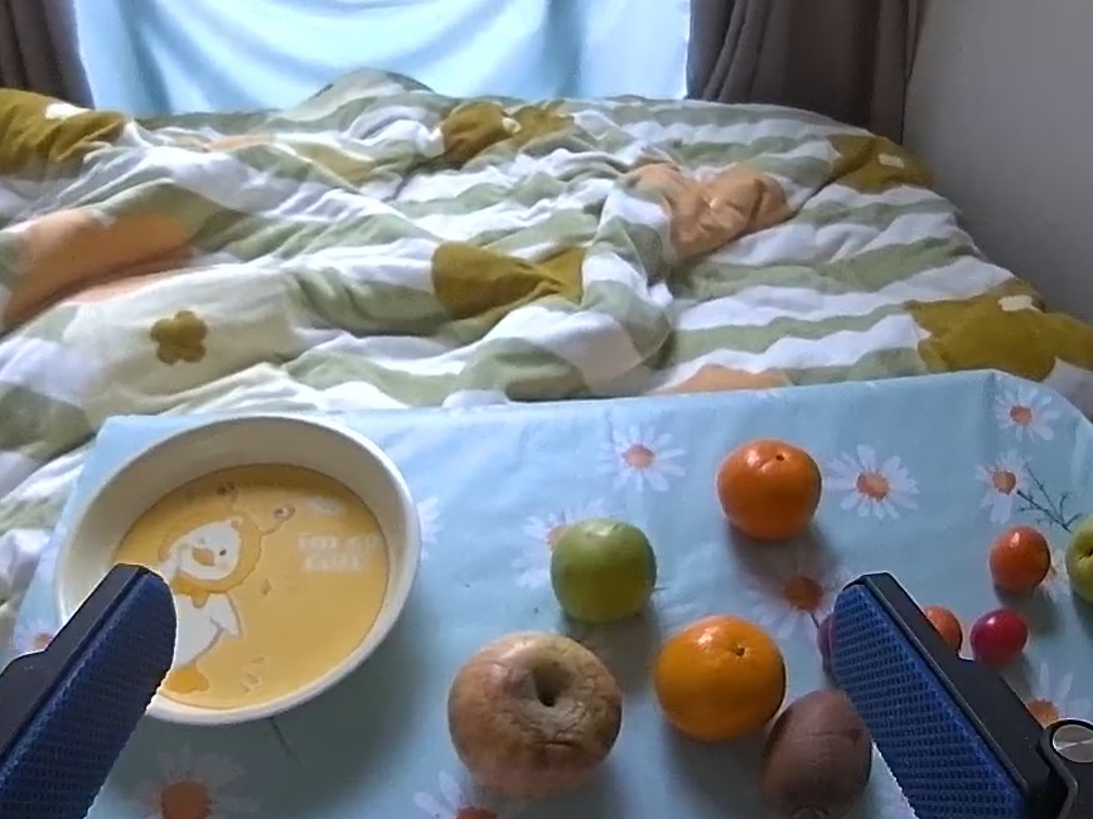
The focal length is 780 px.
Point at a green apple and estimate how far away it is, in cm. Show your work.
Position in the image: (604, 571)
Edge pixels: (550, 573), (656, 573)
Span in the image = 656 - 550 = 106 px
Physical span ≈ 5.1 cm
Depth = focal length · physical span / span in the image = 780 · 5.1 / 106 = 37.5 cm
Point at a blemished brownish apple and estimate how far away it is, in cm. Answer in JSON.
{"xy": [535, 715], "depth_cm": 27.4}
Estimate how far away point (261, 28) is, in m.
1.476
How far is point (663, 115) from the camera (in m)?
1.312
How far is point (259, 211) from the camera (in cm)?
100.6
